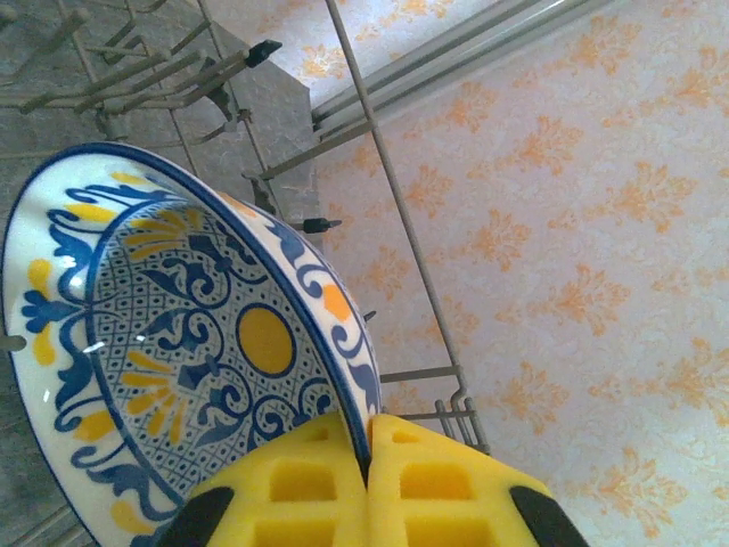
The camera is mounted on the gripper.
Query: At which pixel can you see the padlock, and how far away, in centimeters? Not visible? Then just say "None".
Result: None
Query: What's the distance to the blue-and-orange bowl located at (194, 342) from the camera position, in centimeters? Just the number. Not visible? Then just say "None".
Result: 14.9
